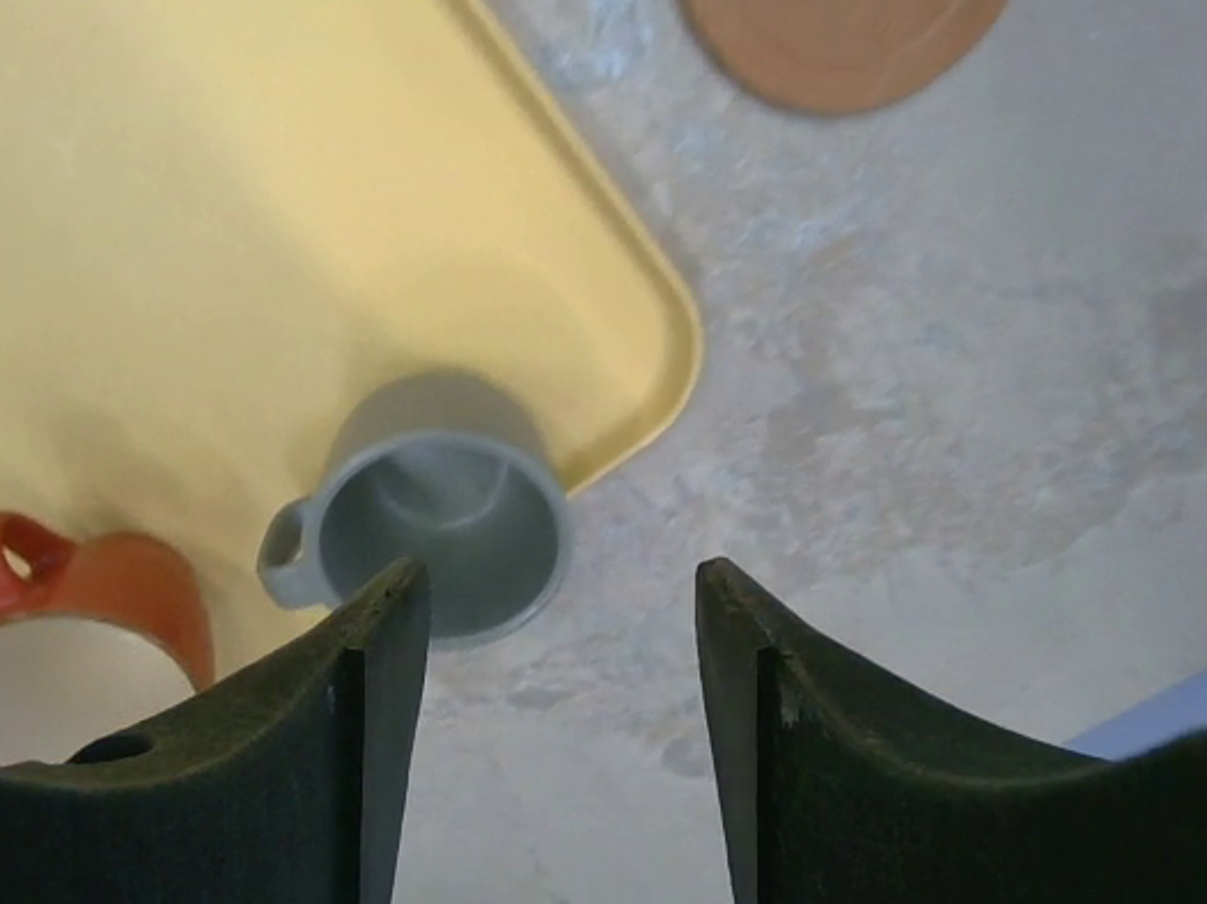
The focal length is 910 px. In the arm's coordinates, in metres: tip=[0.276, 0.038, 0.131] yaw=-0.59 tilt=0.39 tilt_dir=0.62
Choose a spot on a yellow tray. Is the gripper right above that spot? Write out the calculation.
Yellow tray: at (177, 177)
Going straight down, the gripper lands at: (503, 315)
Error right in the picture ≈ -0.079 m
Error up in the picture ≈ 0.041 m
Picture right, in the arm's axes = (cos(yaw), sin(yaw)) = (cos(-0.59), sin(-0.59)) = (0.831, -0.556)
Picture up, in the arm's axes = (-sin(yaw), cos(yaw)) = (0.556, 0.831)
Move = error right × picture right + error up × picture up = -0.079 × (0.831, -0.556) + 0.041 × (0.556, 0.831) = (-0.043, 0.078) m
Goal = tip + move = (0.276, 0.038) + (-0.043, 0.078) = (0.233, 0.116) m
Distance to move = √((-0.043)² + 0.078²) = 0.089 m
Lined up (within 0.02 m)? 0.089 ≥ 0.02, so no
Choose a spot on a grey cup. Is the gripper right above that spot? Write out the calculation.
Grey cup: at (439, 476)
Going straight down, the gripper lands at: (503, 315)
Error right in the picture ≈ -0.021 m
Error up in the picture ≈ -0.046 m
Picture right, in the arm's axes = (cos(yaw), sin(yaw)) = (cos(-0.59), sin(-0.59)) = (0.831, -0.556)
Picture up, in the arm's axes = (-sin(yaw), cos(yaw)) = (0.556, 0.831)
Move = error right × picture right + error up × picture up = -0.021 × (0.831, -0.556) + (-0.046) × (0.556, 0.831) = (-0.043, -0.027) m
Goal = tip + move = (0.276, 0.038) + (-0.043, -0.027) = (0.233, 0.011) m
Distance to move = √((-0.043)² + (-0.027)²) = 0.051 m
Lined up (within 0.02 m)? 0.051 ≥ 0.02, so no
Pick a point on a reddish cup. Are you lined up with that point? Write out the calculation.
Reddish cup: at (86, 645)
Going straight down, the gripper lands at: (503, 315)
Error right in the picture ≈ -0.112 m
Error up in the picture ≈ -0.062 m
Picture right, in the arm's axes = (cos(yaw), sin(yaw)) = (cos(-0.59), sin(-0.59)) = (0.831, -0.556)
Picture up, in the arm's axes = (-sin(yaw), cos(yaw)) = (0.556, 0.831)
Move = error right × picture right + error up × picture up = -0.112 × (0.831, -0.556) + (-0.062) × (0.556, 0.831) = (-0.128, 0.011) m
Goal = tip + move = (0.276, 0.038) + (-0.128, 0.011) = (0.148, 0.049) m
Distance to move = √((-0.128)² + 0.011²) = 0.128 m
Lined up (within 0.02 m)? 0.128 ≥ 0.02, so no
